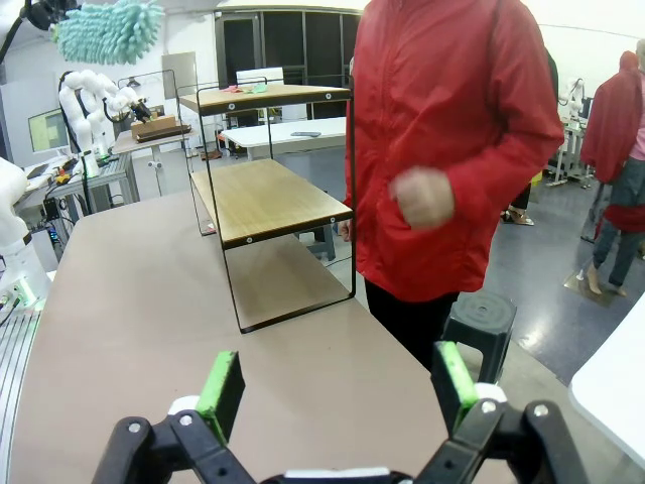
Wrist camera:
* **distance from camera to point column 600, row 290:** 170.2 cm
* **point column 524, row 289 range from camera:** 187.2 cm
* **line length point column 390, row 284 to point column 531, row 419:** 65.2 cm
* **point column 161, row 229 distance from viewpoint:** 91.3 cm
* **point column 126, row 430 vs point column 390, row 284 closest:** Point column 126, row 430
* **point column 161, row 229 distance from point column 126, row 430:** 91.7 cm
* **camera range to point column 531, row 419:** 8.2 cm
